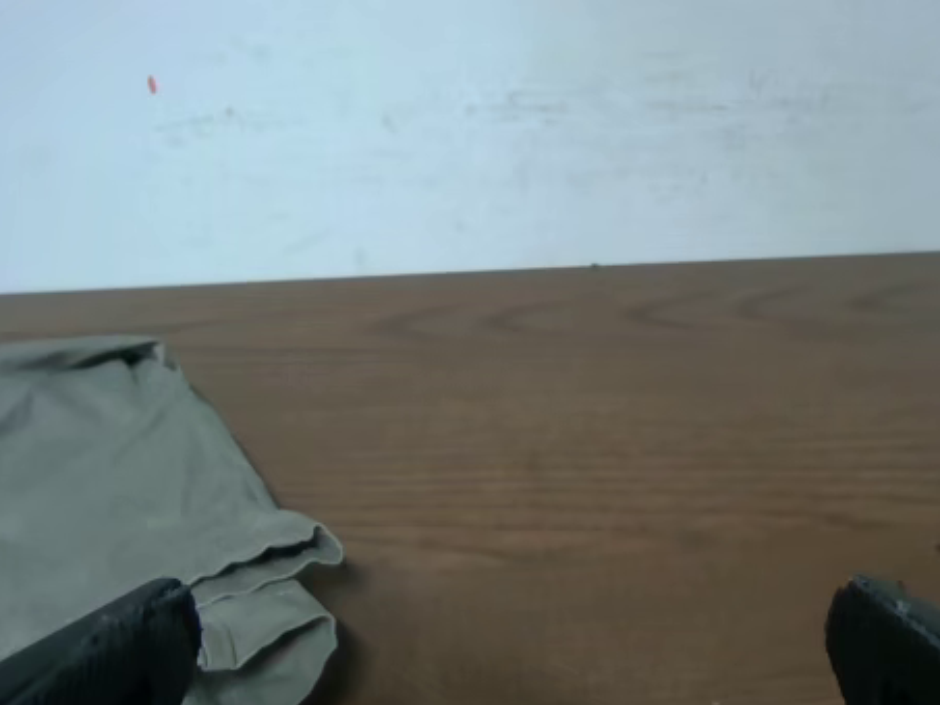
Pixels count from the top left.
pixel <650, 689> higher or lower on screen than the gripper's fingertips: lower
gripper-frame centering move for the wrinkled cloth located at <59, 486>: left 18.9 cm / down 9.1 cm
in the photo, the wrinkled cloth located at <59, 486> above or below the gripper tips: above
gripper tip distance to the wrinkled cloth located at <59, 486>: 26.3 cm
